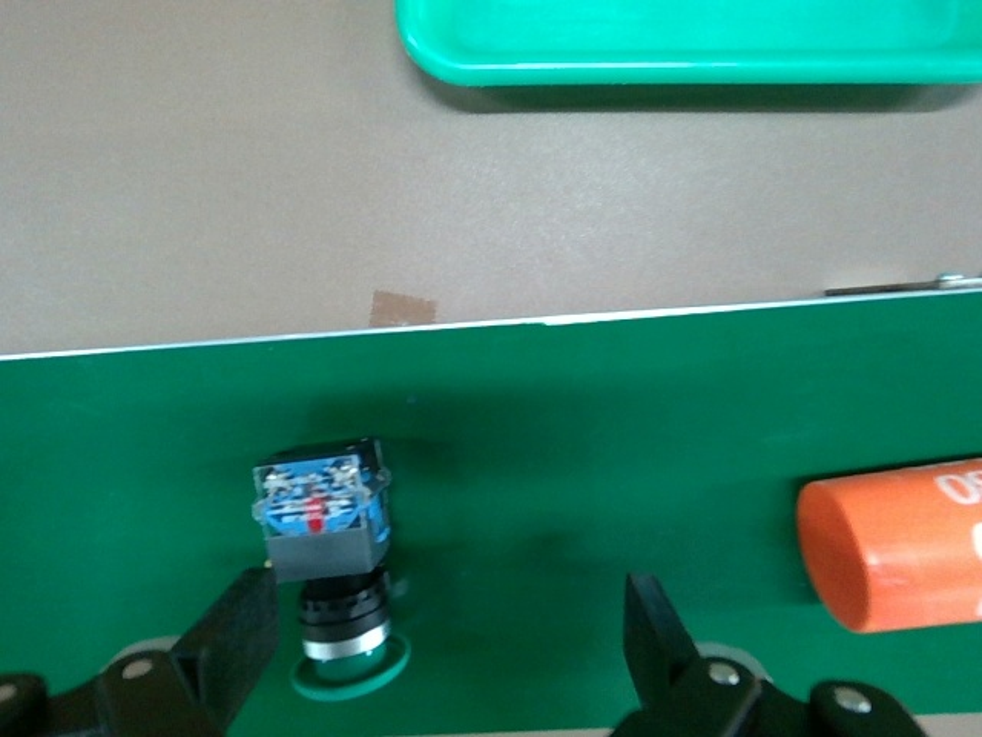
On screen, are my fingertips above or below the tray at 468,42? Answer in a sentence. The fingertips appear below the tray at 468,42 in the photo.
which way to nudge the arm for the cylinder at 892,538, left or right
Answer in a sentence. To center on the cylinder at 892,538, the arm must translate right.
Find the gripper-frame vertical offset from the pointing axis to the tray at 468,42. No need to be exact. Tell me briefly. It's 19 cm up.
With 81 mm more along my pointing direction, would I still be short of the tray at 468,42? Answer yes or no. Yes.
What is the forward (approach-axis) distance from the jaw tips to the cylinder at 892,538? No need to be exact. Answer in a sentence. The along-axis distance from the fingertips to the cylinder at 892,538 works out to 1 cm.
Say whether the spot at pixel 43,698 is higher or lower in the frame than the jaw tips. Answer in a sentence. The spot at pixel 43,698 is lower in the frame.
